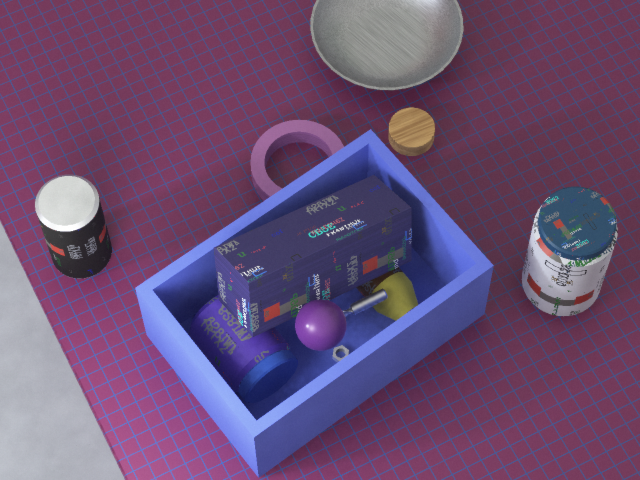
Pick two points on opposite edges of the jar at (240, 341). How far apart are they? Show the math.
Physical size: about 11.9 cm
Endpoints: (208, 301), (278, 389)
Size in pixels = sqrt((278 - 208)^2 + (389 - 301)^2) = 112 px
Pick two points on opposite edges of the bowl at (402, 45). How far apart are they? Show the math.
Physical size: about 16.4 cm
Endpoints: (314, 45), (459, 45)
Size in pixels = 459 - 314 = 145 px
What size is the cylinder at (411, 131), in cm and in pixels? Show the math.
Physical size: about 5.5 cm
Endpoints: (411, 108), (411, 155)
Size in pixels = 155 - 108 = 47 px
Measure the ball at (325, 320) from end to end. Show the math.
Physical size: about 5.0 cm
Endpoints: (303, 343), (338, 307)
Size in pixels = sqrt((338 - 303)^2 + (343 - 307)^2) = 50 px
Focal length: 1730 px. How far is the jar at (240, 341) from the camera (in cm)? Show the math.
Distance from the camera = focal length * physical size / size in pixels = 1730 * 11.9 / 112 = 183.8 cm
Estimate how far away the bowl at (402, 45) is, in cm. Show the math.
Distance from the camera = focal length * physical size / size in pixels = 1730 * 16.4 / 145 = 195.7 cm
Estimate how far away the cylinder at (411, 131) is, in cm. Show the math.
Distance from the camera = focal length * physical size / size in pixels = 1730 * 5.5 / 47 = 202.4 cm
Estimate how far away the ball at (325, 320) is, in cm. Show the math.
Distance from the camera = focal length * physical size / size in pixels = 1730 * 5.0 / 50 = 173.0 cm
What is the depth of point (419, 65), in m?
1.983
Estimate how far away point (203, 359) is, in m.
1.700
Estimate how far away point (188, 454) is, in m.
1.783
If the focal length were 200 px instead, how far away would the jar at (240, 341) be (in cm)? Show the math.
Distance from the camera = focal length * physical size / size in pixels = 200 * 11.9 / 112 = 21.2 cm
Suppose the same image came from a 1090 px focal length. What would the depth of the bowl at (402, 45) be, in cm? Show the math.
Distance from the camera = focal length * physical size / size in pixels = 1090 * 16.4 / 145 = 123.3 cm
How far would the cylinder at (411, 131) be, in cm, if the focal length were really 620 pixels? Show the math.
Distance from the camera = focal length * physical size / size in pixels = 620 * 5.5 / 47 = 72.6 cm
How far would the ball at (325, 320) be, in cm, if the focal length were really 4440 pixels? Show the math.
Distance from the camera = focal length * physical size / size in pixels = 4440 * 5.0 / 50 = 444.0 cm
